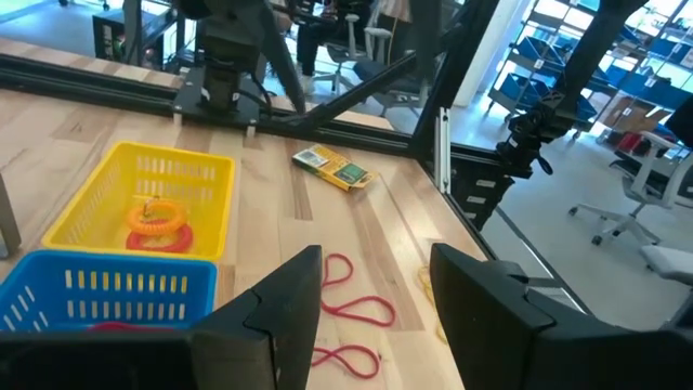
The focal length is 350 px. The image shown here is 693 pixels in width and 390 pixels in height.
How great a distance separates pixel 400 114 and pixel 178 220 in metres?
2.858

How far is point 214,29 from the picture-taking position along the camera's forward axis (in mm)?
460

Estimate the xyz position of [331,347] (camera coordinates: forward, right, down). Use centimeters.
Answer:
(29.0, -1.4, 12.3)

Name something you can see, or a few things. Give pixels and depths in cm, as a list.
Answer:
- yellow basket [120,200]: 33.8 cm

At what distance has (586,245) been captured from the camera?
2426mm

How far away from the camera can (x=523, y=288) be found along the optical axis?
74 millimetres

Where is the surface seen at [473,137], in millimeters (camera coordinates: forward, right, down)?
(3435, 1226, -603)

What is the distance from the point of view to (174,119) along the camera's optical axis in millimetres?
513

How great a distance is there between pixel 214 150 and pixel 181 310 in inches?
11.11

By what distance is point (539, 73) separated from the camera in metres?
3.792

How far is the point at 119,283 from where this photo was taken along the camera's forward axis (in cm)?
24.0

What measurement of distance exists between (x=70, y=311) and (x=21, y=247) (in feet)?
0.305

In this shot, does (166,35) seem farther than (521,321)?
Yes

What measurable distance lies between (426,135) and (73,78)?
0.564 meters

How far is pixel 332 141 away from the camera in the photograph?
24.02 inches

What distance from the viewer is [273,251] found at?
36.1 cm

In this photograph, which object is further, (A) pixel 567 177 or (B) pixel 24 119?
(A) pixel 567 177
